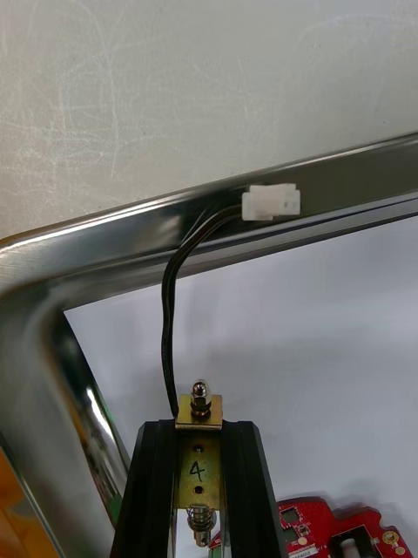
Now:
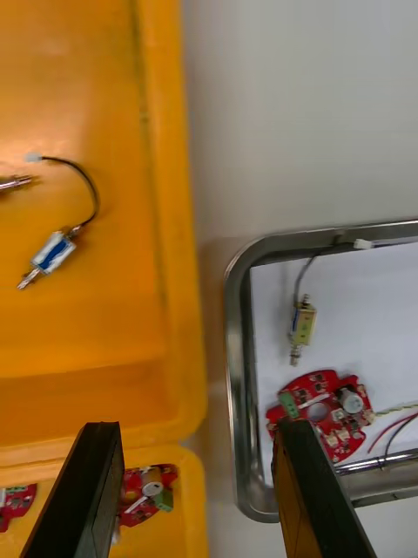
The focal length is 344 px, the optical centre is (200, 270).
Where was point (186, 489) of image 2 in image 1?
out of view
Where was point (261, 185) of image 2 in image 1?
[33, 117]
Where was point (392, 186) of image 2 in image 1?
[393, 52]
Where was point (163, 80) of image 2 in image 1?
out of view
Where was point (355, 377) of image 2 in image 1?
[374, 514]
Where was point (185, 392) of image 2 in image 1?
out of view
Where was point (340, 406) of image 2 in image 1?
out of view
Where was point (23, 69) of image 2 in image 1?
out of view
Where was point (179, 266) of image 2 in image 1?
out of view
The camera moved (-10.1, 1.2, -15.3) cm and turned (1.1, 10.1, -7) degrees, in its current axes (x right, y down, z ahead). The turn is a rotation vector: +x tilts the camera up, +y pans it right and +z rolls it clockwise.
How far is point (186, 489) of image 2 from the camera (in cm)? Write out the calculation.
In image 1: out of view, so can't triangulate
Estimated depth ≈ 22.4 cm
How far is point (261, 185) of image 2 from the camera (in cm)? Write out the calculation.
In image 1: (33, 117)
Lens distortion: small
Without the rotation = (33, 117) rotated by (-1.1, -10.1, 7) degrees = (-25, 84)
Disparity in x = -25 - 261 = -286 px
Pixels from centre = -25 - 200 = -225 px
Depth = (focal length × move right - pixels from centre × move ahead) / disparity = (344 × (-10.1) - (-225) × (-15.3)) / (-286) = (-3474.4 - 3442.5) / (-286) = -6916.9 / (-286) = 24.2 cm
